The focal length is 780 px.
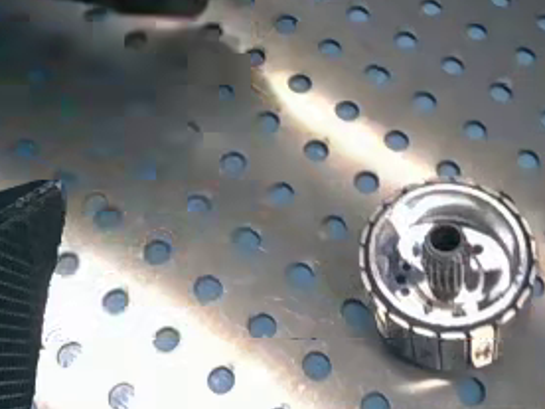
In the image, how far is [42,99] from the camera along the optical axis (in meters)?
0.21

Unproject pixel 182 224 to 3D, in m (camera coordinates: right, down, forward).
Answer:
(-0.023, 0.005, 0.199)

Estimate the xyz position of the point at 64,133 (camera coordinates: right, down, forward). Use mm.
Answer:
(-57, -20, 210)

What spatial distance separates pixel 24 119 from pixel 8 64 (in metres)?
0.02

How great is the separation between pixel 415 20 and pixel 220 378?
118 millimetres

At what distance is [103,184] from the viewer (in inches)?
7.98

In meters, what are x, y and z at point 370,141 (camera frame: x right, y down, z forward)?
(0.026, -0.017, 0.210)

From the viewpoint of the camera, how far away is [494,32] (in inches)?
9.00

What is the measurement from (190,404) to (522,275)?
8.0cm

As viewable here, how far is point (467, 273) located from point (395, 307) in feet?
0.06

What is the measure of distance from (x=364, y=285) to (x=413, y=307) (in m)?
0.01

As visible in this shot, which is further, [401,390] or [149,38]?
[149,38]

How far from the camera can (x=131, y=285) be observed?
191 millimetres

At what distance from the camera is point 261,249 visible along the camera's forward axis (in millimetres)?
196

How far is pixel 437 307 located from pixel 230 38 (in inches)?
3.88

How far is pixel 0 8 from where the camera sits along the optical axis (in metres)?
0.23

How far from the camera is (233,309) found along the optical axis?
0.621ft

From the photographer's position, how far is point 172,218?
0.20 metres

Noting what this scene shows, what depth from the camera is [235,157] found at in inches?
8.23
